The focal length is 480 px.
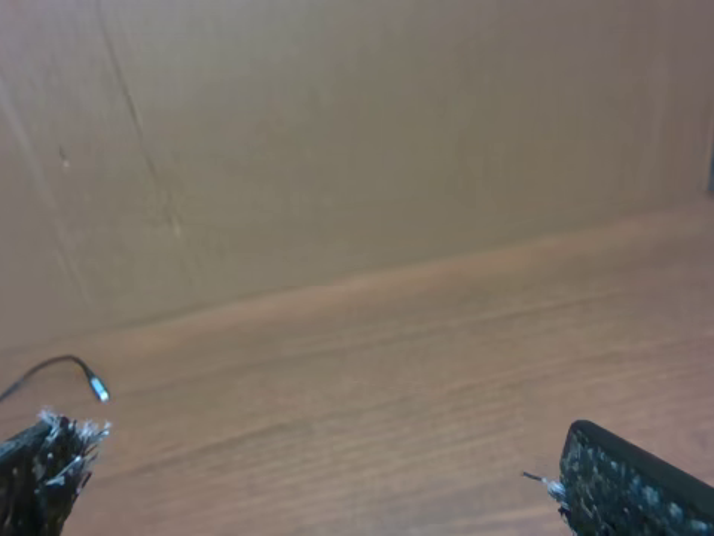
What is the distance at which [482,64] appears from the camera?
543mm

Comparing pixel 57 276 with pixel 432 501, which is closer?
pixel 432 501

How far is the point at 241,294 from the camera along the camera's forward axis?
0.632 meters

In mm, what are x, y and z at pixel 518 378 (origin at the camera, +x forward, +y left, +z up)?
(391, -127, -88)

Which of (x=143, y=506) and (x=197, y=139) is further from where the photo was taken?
(x=197, y=139)

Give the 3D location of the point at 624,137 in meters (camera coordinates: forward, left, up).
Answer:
(0.589, -0.317, 0.155)

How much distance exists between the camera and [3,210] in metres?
0.565

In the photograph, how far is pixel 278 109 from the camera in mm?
544

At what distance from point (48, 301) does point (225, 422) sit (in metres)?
0.369

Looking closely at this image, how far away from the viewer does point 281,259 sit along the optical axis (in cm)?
61.7

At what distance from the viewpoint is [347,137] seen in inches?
22.17

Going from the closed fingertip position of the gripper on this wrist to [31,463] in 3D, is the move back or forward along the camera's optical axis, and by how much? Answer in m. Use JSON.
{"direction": "back", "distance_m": 0.022}

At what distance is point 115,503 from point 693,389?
424 mm

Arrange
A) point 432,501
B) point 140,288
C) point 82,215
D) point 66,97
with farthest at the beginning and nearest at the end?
1. point 140,288
2. point 82,215
3. point 66,97
4. point 432,501

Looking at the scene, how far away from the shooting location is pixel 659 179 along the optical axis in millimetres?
613

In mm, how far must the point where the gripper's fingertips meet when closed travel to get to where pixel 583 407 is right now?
312

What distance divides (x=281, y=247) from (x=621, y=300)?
37.6cm

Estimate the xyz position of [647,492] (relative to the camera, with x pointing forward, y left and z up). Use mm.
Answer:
(73, -42, -33)

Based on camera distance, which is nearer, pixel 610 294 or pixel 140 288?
pixel 610 294

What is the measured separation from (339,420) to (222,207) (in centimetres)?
31.6

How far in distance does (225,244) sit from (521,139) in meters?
0.381

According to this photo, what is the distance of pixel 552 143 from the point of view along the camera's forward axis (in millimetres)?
585

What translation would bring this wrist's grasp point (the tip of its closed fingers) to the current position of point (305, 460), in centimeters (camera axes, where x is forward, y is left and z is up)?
(25.9, 3.2, -10.7)

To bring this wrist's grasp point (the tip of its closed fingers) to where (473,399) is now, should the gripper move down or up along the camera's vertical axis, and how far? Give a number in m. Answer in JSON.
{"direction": "down", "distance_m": 0.067}

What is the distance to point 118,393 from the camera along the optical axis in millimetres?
485

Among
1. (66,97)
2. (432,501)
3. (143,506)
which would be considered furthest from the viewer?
(66,97)

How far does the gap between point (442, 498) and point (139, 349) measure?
0.410m
